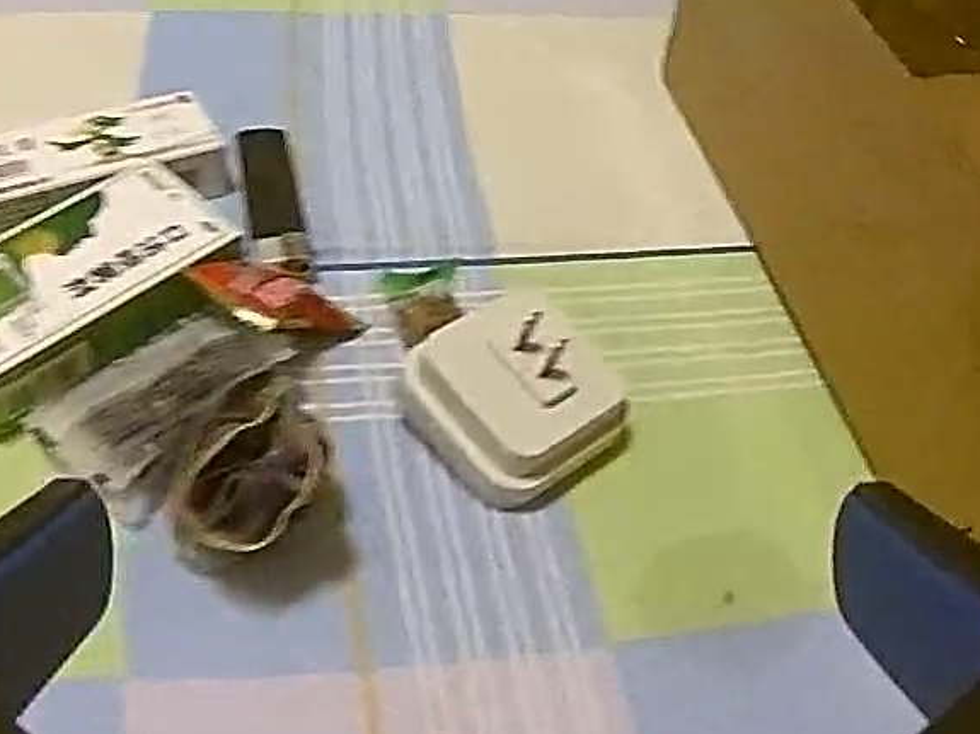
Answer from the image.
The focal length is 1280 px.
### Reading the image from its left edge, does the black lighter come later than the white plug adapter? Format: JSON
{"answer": "no"}

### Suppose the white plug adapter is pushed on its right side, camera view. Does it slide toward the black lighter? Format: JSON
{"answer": "yes"}

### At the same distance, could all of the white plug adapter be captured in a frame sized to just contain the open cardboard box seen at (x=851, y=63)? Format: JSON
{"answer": "yes"}

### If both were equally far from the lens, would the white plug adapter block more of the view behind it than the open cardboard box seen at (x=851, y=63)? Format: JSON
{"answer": "no"}

